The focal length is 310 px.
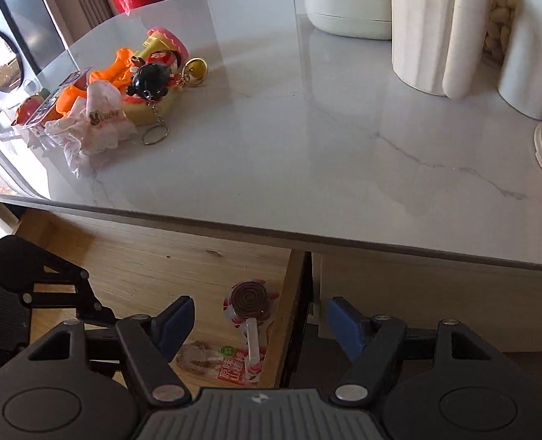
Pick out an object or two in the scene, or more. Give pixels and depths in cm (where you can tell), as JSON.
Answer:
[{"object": "black-haired keychain doll", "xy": [150, 80], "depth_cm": 20.8}, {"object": "white marble tabletop", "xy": [339, 147]}]

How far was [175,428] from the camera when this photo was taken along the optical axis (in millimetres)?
43

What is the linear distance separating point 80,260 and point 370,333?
0.424 meters

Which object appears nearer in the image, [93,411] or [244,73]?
[93,411]

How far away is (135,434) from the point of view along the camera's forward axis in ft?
0.133

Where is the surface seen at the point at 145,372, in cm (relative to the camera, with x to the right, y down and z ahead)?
(-2.8, 3.5, 6.0)

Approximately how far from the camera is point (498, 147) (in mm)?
173

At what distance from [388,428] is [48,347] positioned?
0.086 metres

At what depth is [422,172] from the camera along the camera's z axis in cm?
16.3

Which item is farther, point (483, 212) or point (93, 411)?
point (483, 212)

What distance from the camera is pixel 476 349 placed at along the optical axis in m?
0.067

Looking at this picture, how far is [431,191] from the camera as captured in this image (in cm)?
15.5

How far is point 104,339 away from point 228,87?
0.743 ft

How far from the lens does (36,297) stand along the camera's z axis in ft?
0.588

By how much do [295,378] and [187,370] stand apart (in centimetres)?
11.5

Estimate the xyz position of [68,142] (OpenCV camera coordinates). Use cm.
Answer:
(-15.4, -6.1, 19.6)

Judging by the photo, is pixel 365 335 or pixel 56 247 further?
pixel 56 247

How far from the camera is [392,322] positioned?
0.092 m
